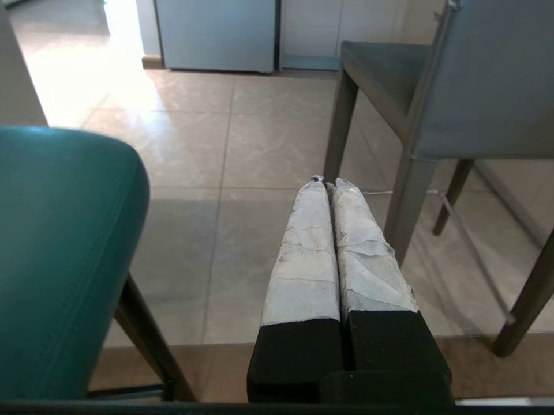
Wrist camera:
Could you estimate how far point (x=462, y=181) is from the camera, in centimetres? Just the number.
107.6
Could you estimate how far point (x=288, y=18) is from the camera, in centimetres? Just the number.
217.3
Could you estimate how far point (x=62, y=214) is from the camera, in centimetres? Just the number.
26.5
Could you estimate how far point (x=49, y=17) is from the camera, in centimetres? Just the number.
300.3
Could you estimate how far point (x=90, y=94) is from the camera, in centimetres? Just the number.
192.8
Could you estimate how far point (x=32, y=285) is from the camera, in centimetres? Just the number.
21.7
